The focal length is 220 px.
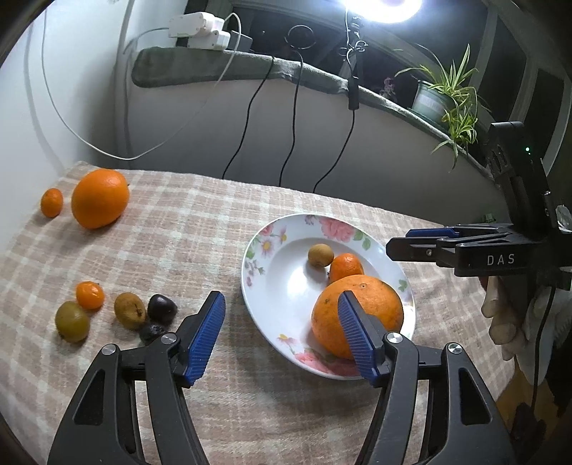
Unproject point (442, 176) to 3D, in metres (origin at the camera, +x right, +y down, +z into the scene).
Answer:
(0.448, -0.170, 0.477)

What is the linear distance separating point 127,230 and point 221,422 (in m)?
0.210

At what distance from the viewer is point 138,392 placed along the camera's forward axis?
0.101 metres

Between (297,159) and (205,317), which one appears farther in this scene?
(297,159)

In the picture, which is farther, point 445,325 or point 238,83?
point 238,83

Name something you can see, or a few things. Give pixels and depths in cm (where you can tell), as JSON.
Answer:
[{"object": "potted plant", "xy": [441, 100], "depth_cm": 36.9}, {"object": "checked cloth", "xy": [186, 222], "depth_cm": 23.3}, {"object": "small mandarin", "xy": [89, 294]}, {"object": "brown kiwi-like fruit", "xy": [320, 255], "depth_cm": 21.9}, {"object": "tiny mandarin", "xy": [51, 202]}, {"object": "white flowered plate", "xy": [279, 225], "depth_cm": 22.3}]

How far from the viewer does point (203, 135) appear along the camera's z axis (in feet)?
1.284

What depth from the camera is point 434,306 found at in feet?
0.783

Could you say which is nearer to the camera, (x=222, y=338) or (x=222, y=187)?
(x=222, y=338)

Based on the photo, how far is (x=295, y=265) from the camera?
22.3 cm

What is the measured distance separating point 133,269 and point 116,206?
7.6 cm

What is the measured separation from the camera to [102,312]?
5.21 inches

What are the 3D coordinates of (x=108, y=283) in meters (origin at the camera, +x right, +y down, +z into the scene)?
(-0.159, 0.042, 0.153)

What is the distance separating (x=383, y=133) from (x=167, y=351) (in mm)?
504

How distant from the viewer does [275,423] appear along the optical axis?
0.115 meters

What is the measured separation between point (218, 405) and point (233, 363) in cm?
3.6

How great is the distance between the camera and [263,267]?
19.2 centimetres

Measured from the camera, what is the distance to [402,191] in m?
0.510
